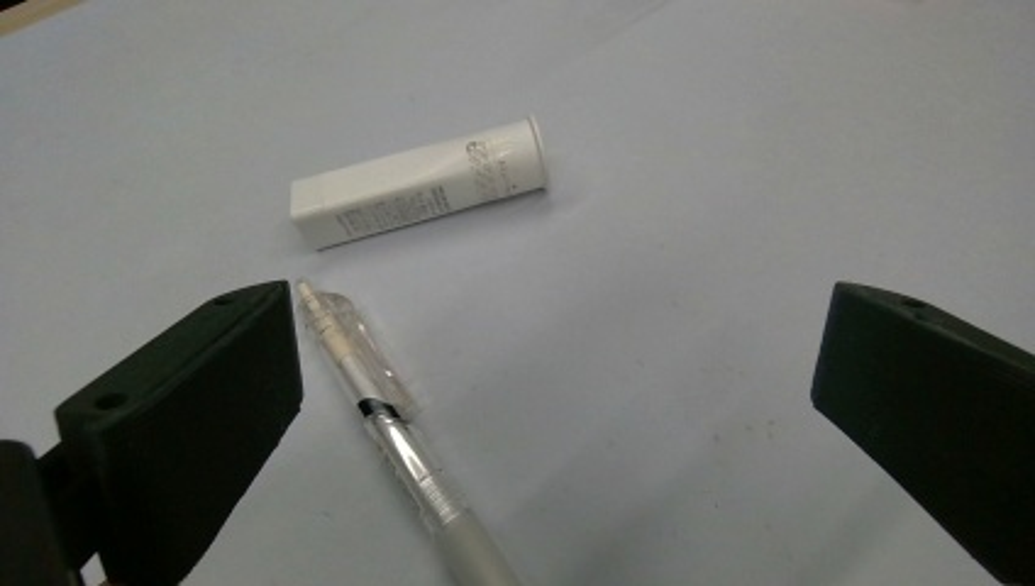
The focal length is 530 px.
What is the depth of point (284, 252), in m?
0.196
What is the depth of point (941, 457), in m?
0.072
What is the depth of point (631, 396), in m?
0.153
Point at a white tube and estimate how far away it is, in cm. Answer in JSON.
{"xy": [421, 184], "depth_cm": 17.9}
